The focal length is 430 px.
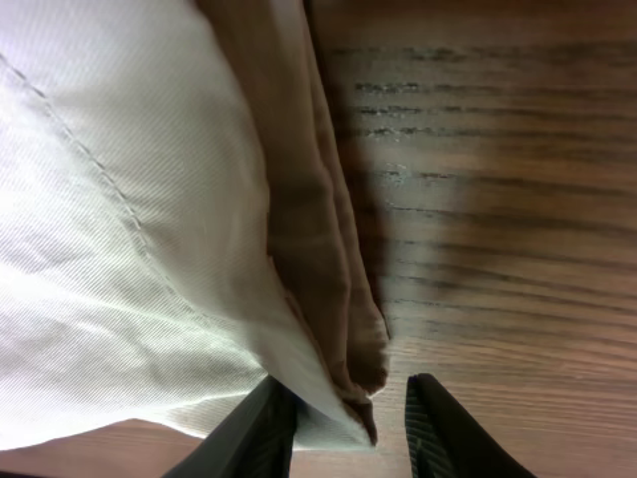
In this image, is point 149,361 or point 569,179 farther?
point 149,361

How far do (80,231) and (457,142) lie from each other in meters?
0.073

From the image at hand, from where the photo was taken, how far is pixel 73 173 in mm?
78

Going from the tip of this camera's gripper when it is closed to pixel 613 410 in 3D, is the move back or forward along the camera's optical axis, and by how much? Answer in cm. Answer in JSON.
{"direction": "forward", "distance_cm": 3.0}

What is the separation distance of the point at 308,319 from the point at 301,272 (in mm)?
13

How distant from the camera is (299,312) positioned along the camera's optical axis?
0.094m

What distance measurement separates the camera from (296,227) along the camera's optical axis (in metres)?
0.081

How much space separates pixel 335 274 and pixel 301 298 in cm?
1.0

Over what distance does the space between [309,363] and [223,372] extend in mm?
31

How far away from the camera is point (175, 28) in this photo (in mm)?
58

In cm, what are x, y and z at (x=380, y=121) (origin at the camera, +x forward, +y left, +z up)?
(6.7, -1.0, 1.8)

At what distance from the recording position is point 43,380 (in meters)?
0.137

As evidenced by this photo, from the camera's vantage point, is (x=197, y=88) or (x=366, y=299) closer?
(x=197, y=88)

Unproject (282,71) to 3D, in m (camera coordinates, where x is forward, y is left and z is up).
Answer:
(0.061, 0.005, 0.024)

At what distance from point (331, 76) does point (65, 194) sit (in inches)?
2.15

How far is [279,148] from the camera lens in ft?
0.229

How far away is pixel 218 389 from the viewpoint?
12.2cm

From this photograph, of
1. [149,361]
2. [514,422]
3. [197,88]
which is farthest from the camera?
[514,422]

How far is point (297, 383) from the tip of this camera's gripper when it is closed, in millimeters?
13

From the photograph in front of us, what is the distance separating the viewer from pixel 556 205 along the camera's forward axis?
0.072 m

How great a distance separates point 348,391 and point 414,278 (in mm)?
35

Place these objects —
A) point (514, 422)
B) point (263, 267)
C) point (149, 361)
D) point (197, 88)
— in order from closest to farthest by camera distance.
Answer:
point (197, 88) < point (263, 267) < point (149, 361) < point (514, 422)

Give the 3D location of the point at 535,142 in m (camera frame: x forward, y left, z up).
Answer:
(0.064, -0.034, 0.015)

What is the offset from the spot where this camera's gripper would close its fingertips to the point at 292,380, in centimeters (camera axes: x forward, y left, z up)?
(0.6, 1.2, 0.2)

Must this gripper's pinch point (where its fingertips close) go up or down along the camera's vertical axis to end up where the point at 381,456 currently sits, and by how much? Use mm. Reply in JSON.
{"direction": "down", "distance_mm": 65}

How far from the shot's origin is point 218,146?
0.226 ft

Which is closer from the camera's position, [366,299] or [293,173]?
[293,173]
